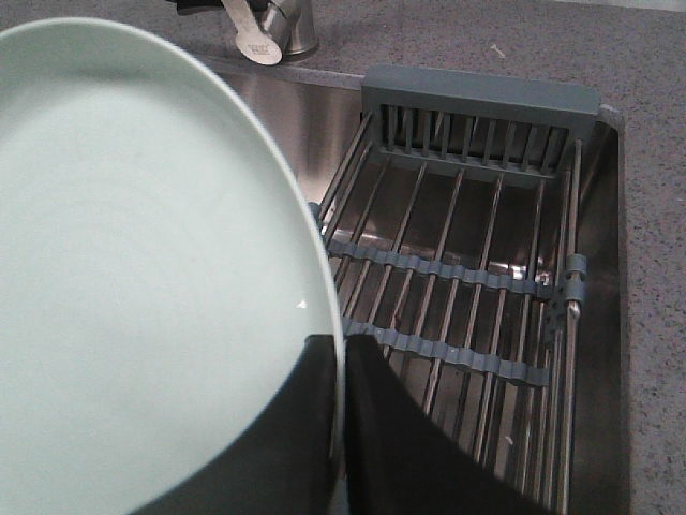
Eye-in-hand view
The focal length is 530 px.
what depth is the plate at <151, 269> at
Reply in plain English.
15.7 cm.

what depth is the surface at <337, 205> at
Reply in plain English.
43.9 cm.

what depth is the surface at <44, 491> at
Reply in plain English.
15.1 cm.

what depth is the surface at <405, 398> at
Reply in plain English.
8.9 cm.

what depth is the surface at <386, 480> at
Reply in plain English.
6.5 cm.

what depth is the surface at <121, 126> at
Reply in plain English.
16.7 cm.

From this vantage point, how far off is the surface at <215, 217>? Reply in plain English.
I'd say 15.5 cm.

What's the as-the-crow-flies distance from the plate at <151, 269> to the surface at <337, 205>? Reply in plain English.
My estimate is 28.9 cm.

